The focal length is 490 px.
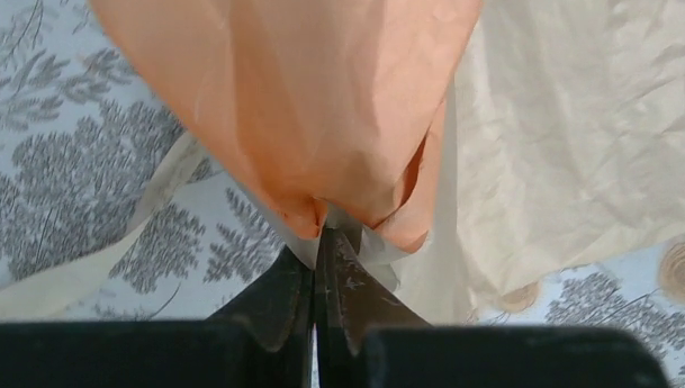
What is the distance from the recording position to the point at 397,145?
4.83 inches

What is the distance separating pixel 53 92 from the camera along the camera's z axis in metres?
0.256

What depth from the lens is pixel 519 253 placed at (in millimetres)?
280

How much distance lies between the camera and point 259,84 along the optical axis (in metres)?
0.117

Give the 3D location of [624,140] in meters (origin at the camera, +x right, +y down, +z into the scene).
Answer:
(0.161, -0.031, 0.277)

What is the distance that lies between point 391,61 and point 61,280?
241mm

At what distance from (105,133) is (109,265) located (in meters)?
0.074

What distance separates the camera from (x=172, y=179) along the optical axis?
0.869 ft

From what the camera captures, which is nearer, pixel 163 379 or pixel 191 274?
pixel 163 379

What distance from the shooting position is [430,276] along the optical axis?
278 millimetres

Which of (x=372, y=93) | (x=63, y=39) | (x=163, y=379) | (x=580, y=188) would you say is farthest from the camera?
(x=580, y=188)

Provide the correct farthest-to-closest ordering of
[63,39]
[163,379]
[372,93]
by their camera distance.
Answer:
[63,39] > [372,93] > [163,379]

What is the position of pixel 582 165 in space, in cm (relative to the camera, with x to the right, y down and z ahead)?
(13.6, -1.6, 27.7)

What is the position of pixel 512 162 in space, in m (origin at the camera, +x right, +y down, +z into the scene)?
(0.095, -0.018, 0.273)

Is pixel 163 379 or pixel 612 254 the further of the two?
pixel 612 254

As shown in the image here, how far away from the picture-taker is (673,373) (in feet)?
0.967

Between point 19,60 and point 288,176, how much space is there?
21.7 cm

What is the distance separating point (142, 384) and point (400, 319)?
5.4 cm

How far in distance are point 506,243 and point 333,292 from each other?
0.210m

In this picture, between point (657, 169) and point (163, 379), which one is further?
point (657, 169)

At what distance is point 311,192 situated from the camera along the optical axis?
12.9cm

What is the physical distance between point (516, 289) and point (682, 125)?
0.133 m

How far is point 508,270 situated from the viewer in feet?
0.921
